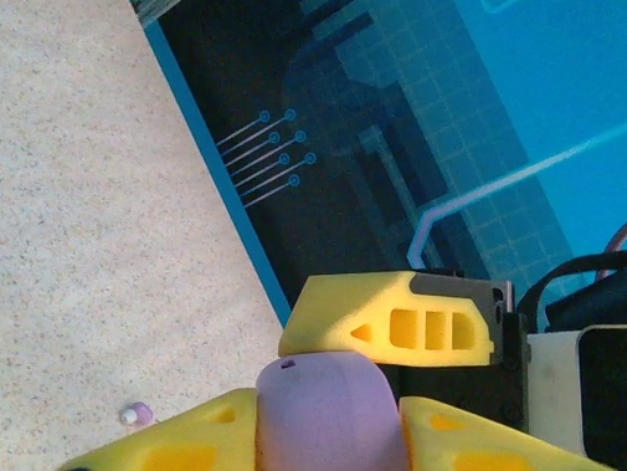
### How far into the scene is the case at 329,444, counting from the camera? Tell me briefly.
0.074 m from the camera.

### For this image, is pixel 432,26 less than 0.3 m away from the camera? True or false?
False

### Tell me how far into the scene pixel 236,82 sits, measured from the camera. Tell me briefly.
Close to 0.765 m.

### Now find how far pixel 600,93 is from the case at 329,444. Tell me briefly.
Estimated: 0.672 m.

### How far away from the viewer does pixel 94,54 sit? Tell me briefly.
I'd estimate 0.600 m.

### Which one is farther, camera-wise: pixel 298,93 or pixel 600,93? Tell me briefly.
That's pixel 298,93.

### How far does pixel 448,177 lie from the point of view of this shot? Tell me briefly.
That's 0.675 m.

